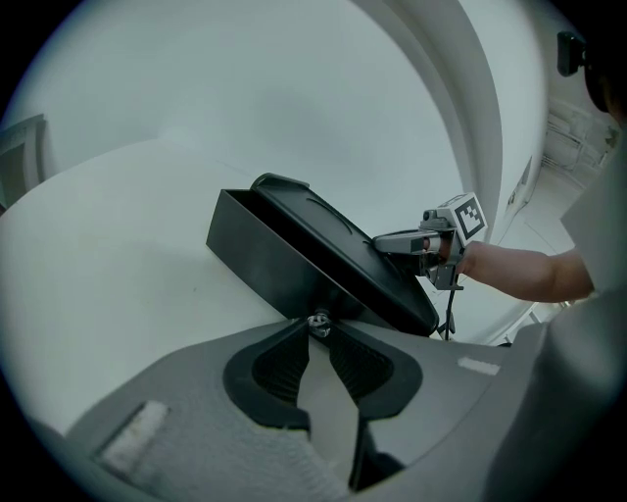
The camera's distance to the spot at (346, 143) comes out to 34.0 centimetres.
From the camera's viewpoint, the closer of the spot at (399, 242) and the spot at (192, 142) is the spot at (399, 242).
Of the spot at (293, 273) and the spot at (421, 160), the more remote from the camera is the spot at (421, 160).
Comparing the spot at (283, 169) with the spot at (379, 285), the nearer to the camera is the spot at (379, 285).
